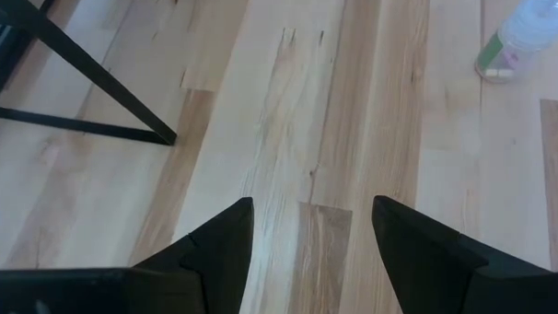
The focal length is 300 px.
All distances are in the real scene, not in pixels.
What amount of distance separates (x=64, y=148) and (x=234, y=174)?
16.5 cm

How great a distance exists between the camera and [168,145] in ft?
0.864

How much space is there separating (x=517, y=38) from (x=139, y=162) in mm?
306

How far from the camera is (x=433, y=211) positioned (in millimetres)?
215

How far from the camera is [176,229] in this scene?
0.236m

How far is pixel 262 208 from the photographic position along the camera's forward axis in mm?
233

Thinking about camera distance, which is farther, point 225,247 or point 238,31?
point 238,31

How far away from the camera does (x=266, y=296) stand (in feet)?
0.691

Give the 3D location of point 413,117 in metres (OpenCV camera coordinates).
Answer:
(0.111, -0.032, 0.242)

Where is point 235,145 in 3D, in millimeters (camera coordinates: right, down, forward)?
(-37, -9, 255)

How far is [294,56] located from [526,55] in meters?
0.179

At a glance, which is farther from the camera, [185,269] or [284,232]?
[284,232]

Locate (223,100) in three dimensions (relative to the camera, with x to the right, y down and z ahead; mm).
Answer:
(-50, -51, 272)

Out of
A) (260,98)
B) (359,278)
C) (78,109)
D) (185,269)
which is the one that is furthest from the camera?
(78,109)

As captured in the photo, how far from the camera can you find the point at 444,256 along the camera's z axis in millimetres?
65

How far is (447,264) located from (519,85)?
25.2cm

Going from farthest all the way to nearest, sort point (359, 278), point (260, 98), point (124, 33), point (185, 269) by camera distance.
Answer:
point (124, 33) → point (260, 98) → point (359, 278) → point (185, 269)

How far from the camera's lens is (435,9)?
10.82 inches

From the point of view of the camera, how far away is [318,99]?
0.259 m

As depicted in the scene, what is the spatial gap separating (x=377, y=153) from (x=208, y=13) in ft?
0.732

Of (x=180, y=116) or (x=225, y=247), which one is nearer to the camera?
(x=225, y=247)

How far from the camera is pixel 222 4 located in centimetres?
31.3

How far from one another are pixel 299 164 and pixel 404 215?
0.157 metres
